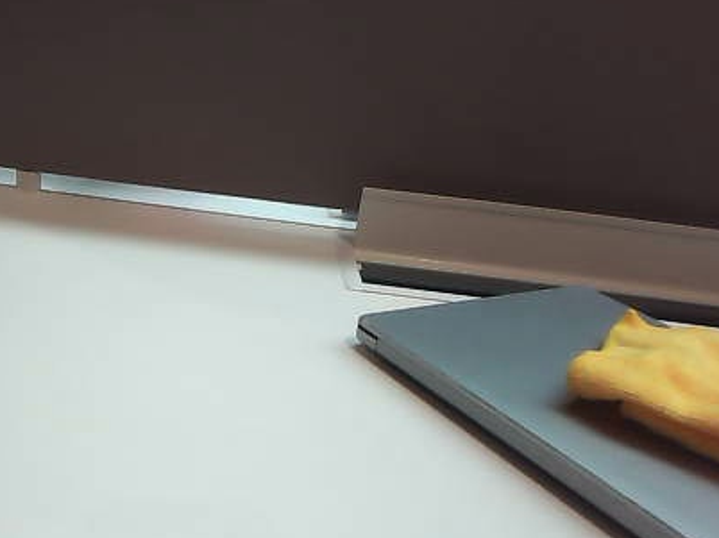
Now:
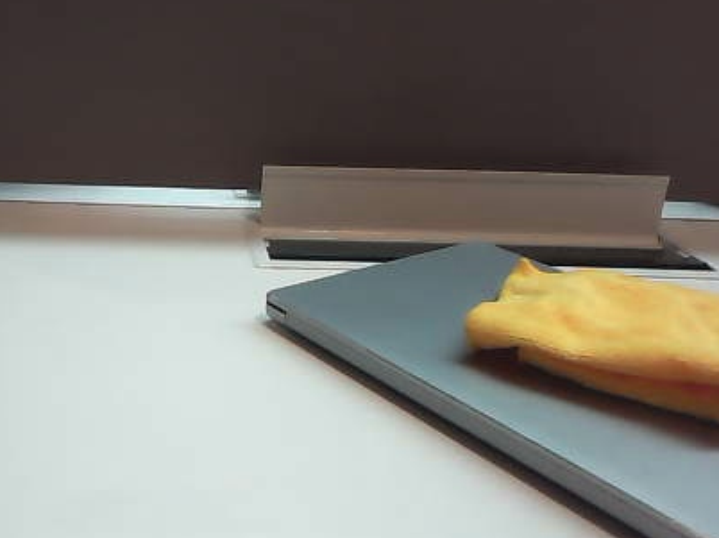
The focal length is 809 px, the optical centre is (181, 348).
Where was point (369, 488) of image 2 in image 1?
[455, 529]
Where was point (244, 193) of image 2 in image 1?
[339, 213]
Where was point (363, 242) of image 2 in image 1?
[462, 274]
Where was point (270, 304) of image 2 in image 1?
[362, 328]
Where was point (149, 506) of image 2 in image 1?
[230, 519]
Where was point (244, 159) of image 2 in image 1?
[343, 180]
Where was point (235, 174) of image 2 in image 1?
[333, 193]
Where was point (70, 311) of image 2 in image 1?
[161, 315]
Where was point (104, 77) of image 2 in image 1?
[214, 86]
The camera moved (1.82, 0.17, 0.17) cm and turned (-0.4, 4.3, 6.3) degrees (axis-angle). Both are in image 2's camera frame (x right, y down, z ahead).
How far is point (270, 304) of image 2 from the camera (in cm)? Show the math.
Match in image 1: (362, 328)
Lens distortion: small
With the camera's turn undone = (362, 328) rotated by (0.4, -4.3, -6.3) degrees = (296, 306)
Parallax in x = 296 - 270 = 26 px
Pixels from centre = 296 - 181 = 115 px
Depth = (focal length * move right - pixels from centre * move ahead) / parallax = (809 * 1.82 - 115 * 0.17) / 26 = (1472.38 - 19.55) / 26 = 1452.83 / 26 = 55.9 cm
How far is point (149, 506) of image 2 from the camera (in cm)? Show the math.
Match in image 1: (230, 519)
Lens distortion: small
With the camera's turn undone = (230, 519) rotated by (0.4, -4.3, -6.3) degrees = (187, 510)
Parallax in x = 187 - 149 = 38 px
Pixels from centre = 187 - 181 = 6 px
Depth = (focal length * move right - pixels from centre * move ahead) / parallax = (809 * 1.82 - 6 * 0.17) / 38 = (1472.38 - 1.02) / 38 = 1471.36 / 38 = 38.7 cm
